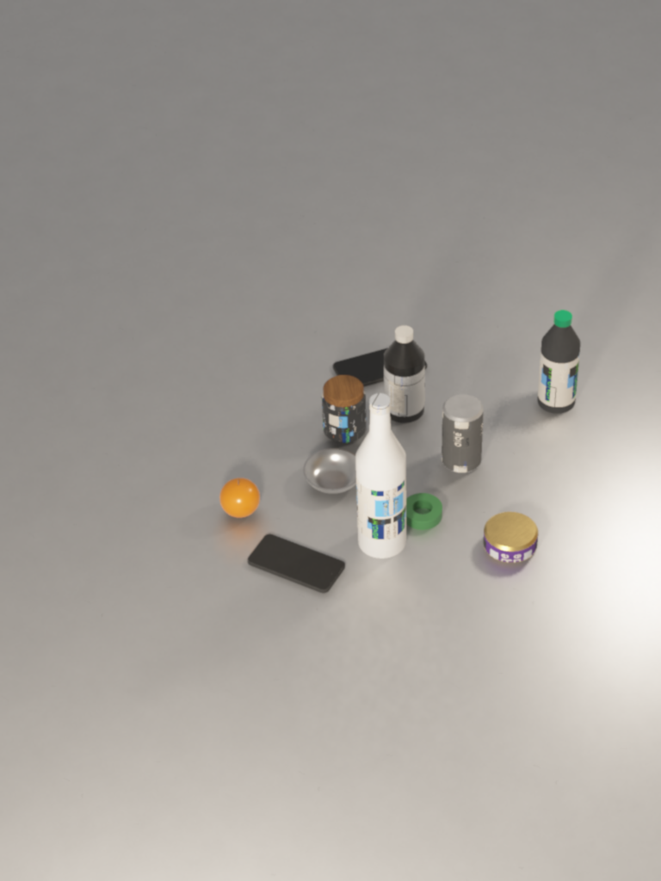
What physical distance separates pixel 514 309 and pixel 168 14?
131.1cm

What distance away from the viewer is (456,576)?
266.1 centimetres

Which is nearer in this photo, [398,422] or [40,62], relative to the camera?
[398,422]

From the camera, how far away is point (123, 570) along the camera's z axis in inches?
105.97

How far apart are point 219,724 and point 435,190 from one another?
135.7 centimetres

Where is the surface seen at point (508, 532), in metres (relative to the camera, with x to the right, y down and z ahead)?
(0.278, 0.145, 2.676)

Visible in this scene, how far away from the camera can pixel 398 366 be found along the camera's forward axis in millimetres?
2836

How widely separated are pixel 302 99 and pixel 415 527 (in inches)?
50.70

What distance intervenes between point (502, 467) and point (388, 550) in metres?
0.275

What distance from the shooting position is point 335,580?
2655 millimetres

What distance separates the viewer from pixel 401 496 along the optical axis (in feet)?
8.598

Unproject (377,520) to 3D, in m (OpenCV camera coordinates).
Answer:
(0.072, 0.122, 2.635)

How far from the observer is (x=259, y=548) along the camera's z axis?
8.877 feet

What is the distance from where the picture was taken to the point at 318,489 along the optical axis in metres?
2.783

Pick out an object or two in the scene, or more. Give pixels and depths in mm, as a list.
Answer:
- bottle [559, 366]: 2849 mm

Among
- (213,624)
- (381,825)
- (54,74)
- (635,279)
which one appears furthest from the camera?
(54,74)

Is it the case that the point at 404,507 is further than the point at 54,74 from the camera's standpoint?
No

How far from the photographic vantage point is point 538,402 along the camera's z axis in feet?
9.645
